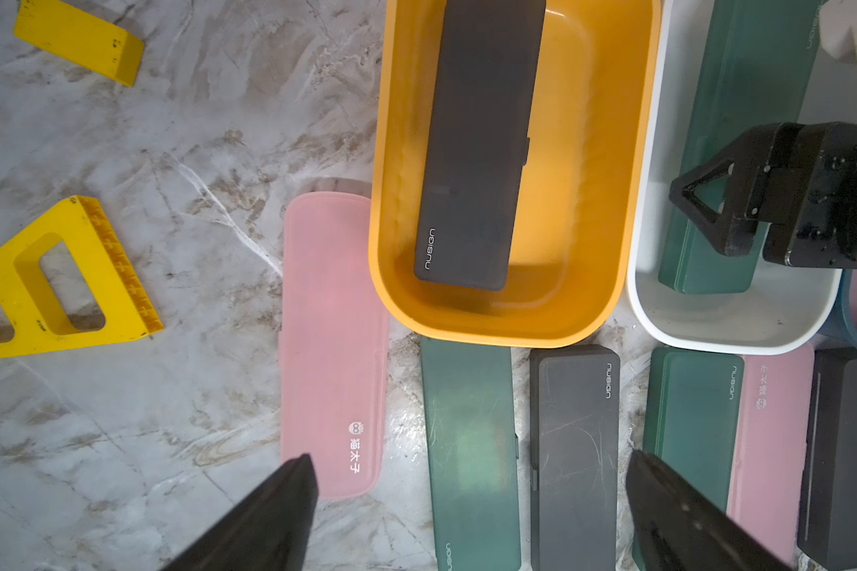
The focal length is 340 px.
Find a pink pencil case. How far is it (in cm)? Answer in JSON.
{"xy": [334, 335], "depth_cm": 25.2}
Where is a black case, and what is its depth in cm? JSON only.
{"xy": [478, 142], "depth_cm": 23.3}
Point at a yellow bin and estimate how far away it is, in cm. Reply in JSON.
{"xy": [555, 301], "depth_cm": 26.6}
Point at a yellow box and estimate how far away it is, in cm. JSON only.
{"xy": [76, 46], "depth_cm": 21.5}
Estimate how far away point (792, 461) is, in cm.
30.7
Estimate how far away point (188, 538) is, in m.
0.264
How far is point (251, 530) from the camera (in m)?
0.068
